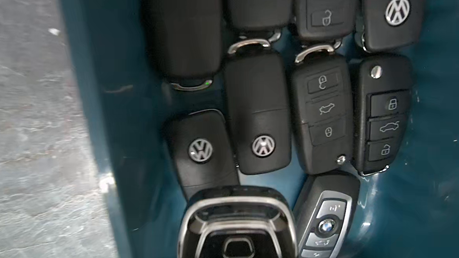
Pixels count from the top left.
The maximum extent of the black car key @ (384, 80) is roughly 6.5 centimeters.
